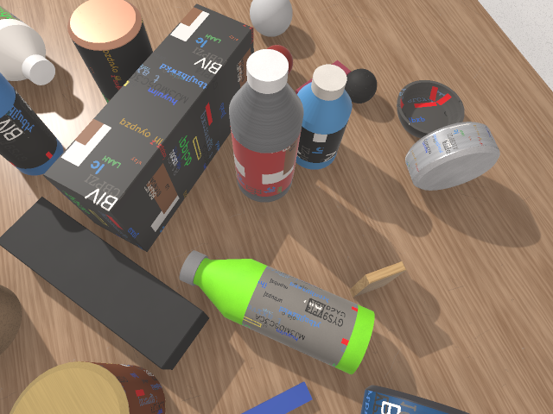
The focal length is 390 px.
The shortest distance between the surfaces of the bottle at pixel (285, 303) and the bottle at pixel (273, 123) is 7 centimetres.
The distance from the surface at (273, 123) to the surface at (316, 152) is 11 centimetres.
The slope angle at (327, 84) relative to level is 0 deg.
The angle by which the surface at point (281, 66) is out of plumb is 90 deg.
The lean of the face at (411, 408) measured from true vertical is 64 deg.
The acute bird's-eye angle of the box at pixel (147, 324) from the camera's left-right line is 33 deg.
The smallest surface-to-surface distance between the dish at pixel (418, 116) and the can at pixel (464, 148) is 2 centimetres.
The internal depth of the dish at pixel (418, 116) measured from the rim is 2 centimetres.
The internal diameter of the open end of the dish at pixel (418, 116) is 7 centimetres.
